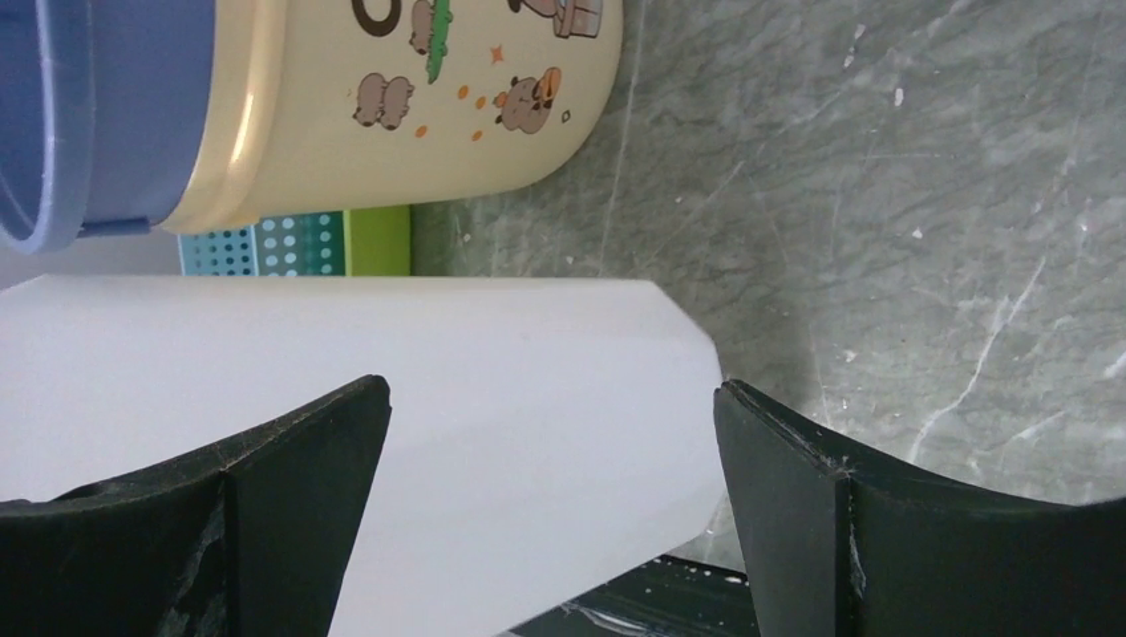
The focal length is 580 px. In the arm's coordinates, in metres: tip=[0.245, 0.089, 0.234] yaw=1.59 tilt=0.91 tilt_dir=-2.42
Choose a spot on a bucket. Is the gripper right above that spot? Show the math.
Bucket: at (295, 106)
Going straight down, the gripper lands at: (825, 281)
Offset right in the picture ≈ -0.128 m
Offset up in the picture ≈ 0.080 m
Picture right, in the arm's axes = (cos(yaw), sin(yaw)) = (cos(1.59), sin(1.59)) = (-0.019, 1.000)
Picture up, in the arm's axes = (-sin(yaw), cos(yaw)) = (-1.000, -0.019)
Move = offset right × picture right + offset up × picture up = -0.128 × (-0.019, 1.000) + 0.080 × (-1.000, -0.019) = (-0.078, -0.130) m
New position = tip + move = (0.245, 0.089) + (-0.078, -0.130) = (0.167, -0.041) m
Distance to move = √((-0.078)² + (-0.130)²) = 0.152 m
Lined up (within 0.02 m)? 0.152 ≥ 0.02, so no
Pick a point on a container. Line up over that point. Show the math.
Container: at (549, 474)
Going straight down, the gripper lands at: (825, 281)
Offset right in the picture ≈ -0.053 m
Offset up in the picture ≈ -0.066 m
Picture right, in the arm's axes = (cos(yaw), sin(yaw)) = (cos(1.59), sin(1.59)) = (-0.019, 1.000)
Picture up, in the arm's axes = (-sin(yaw), cos(yaw)) = (-1.000, -0.019)
Move = offset right × picture right + offset up × picture up = -0.053 × (-0.019, 1.000) + (-0.066) × (-1.000, -0.019) = (0.067, -0.052) m
New position = tip + move = (0.245, 0.089) + (0.067, -0.052) = (0.312, 0.037) m
Distance to move = √(0.067² + (-0.052)²) = 0.085 m
Already lined up (within 0.02 m)? 0.085 ≥ 0.02, so no
